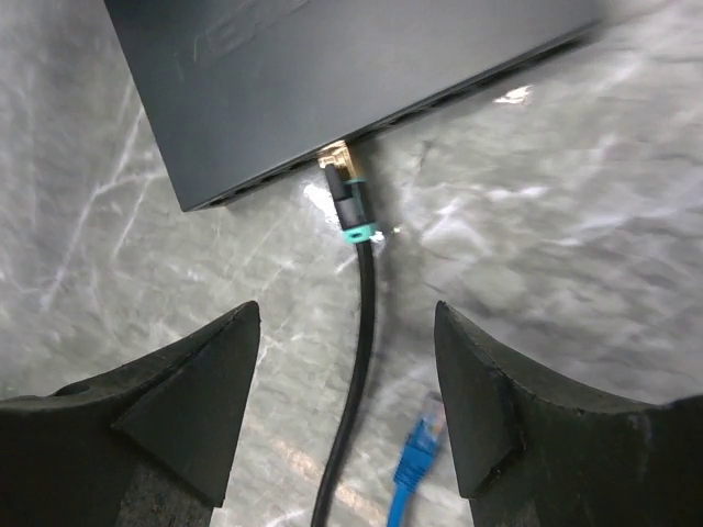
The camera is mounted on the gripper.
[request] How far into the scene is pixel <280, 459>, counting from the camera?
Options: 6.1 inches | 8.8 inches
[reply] 8.8 inches
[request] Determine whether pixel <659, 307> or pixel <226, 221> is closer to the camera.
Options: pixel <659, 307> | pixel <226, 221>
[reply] pixel <659, 307>
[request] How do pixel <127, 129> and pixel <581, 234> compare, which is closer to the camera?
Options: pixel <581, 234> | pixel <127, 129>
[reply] pixel <581, 234>
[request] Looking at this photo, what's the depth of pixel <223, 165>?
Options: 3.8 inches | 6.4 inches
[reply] 6.4 inches
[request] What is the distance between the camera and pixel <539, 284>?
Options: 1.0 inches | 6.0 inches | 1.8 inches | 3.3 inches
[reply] 6.0 inches
